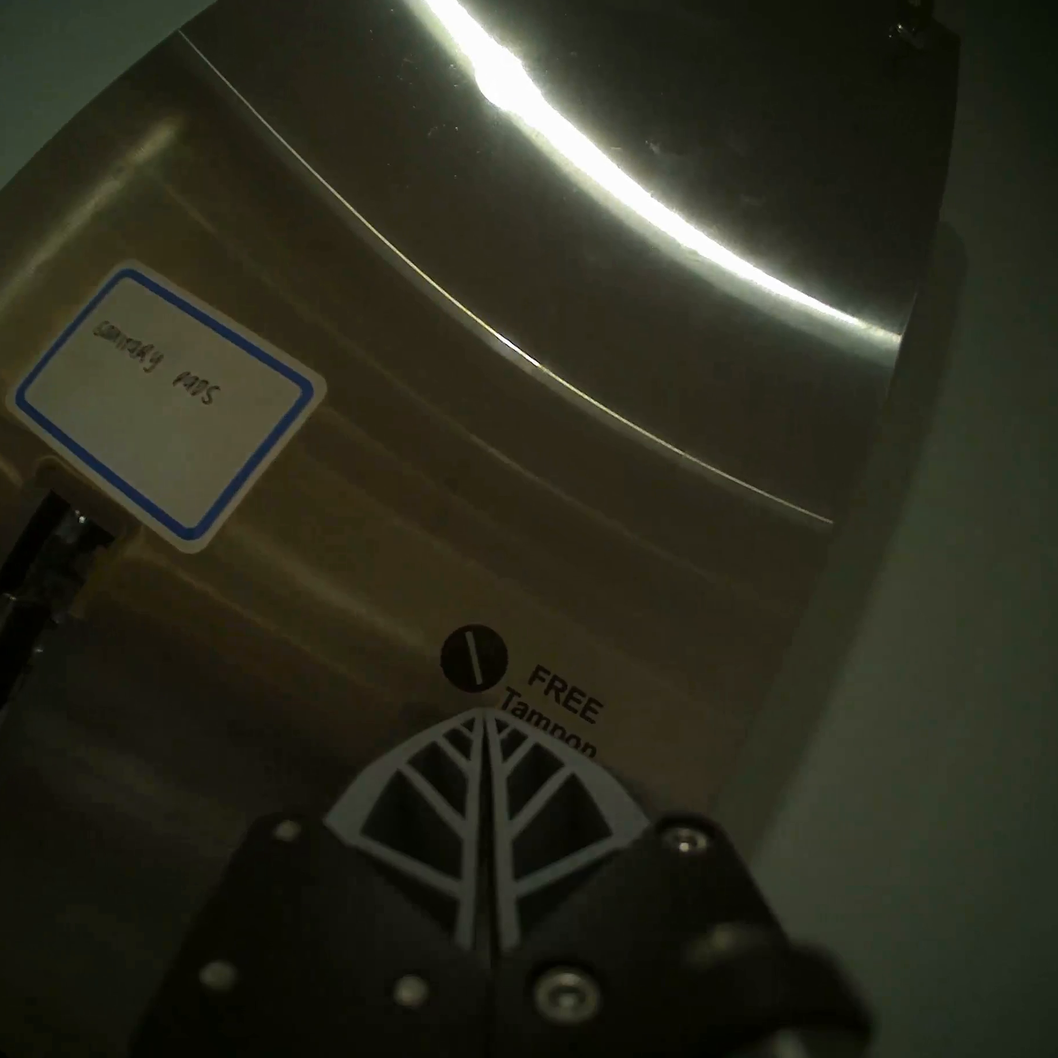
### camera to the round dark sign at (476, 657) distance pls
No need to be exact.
16 cm

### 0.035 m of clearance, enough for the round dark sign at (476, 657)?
Yes

